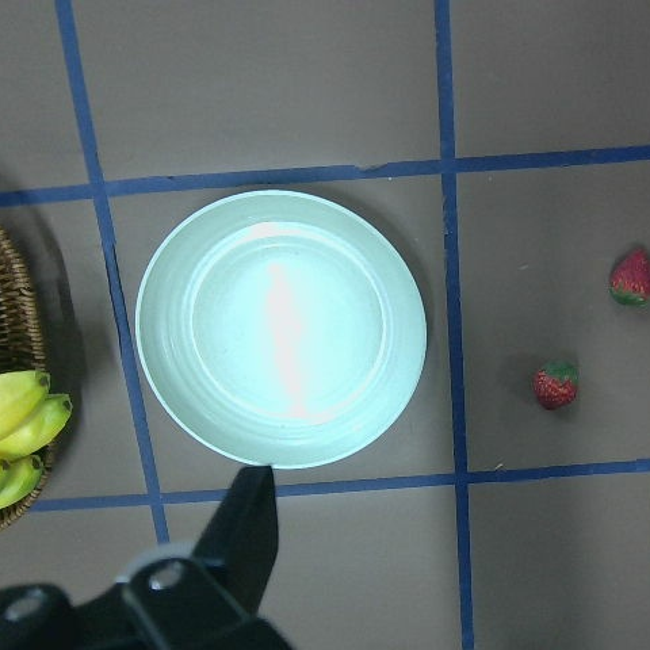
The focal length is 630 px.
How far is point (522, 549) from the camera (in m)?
0.51
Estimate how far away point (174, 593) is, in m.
0.09
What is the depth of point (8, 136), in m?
0.42
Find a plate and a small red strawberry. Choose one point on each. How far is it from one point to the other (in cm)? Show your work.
Plate: pixel (280, 325), depth ≈ 45.0 cm
Small red strawberry: pixel (554, 382), depth ≈ 44.9 cm
Gap in the image plane ≈ 19.8 cm
Depth gap = 45.0 - 44.9 = 0.1 cm
Distance = √(gap in the image plane² + depth gap²) = √(19.8² + 0.1²) = 19.8 cm
